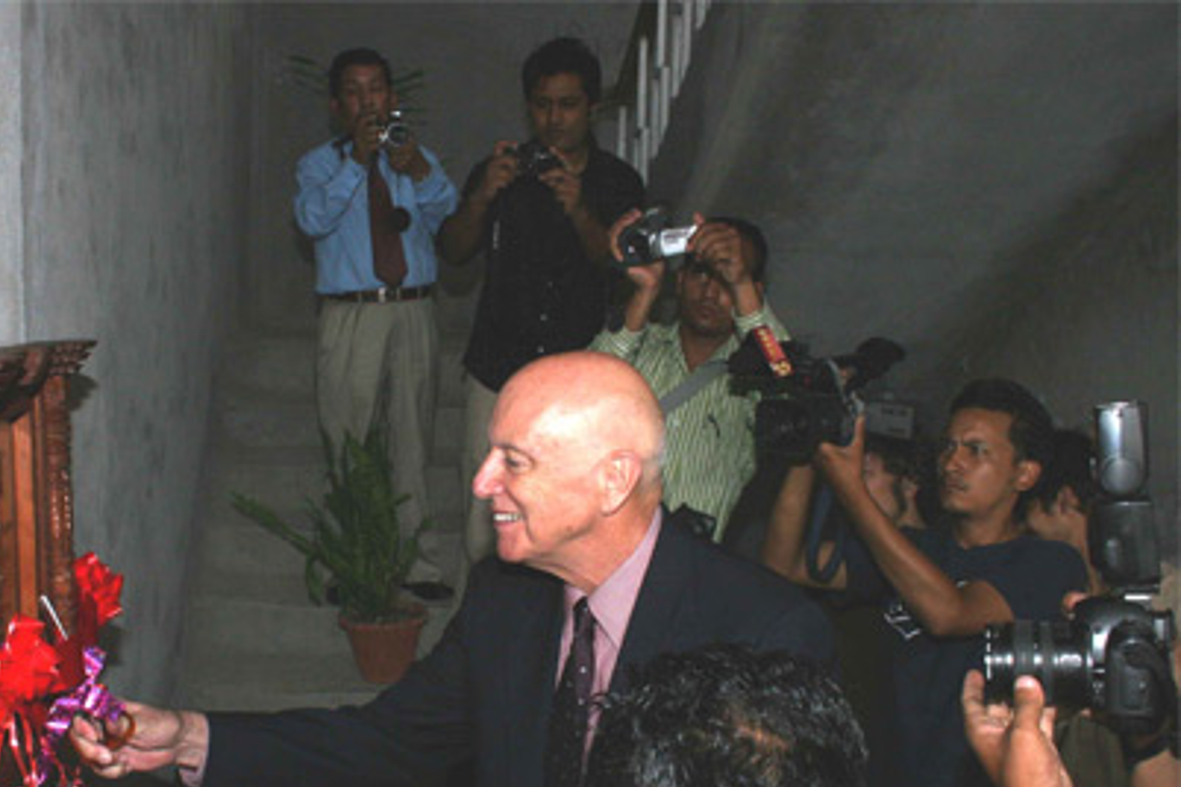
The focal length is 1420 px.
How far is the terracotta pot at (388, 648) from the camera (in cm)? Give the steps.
Edge pixels: (338, 621), (427, 621)
Physical size ≈ 28.4 cm
Apparent size = 427 - 338 = 89 px
Depth = focal length · physical size / apparent size = 1420 · 28.4 / 89 = 453.1 cm
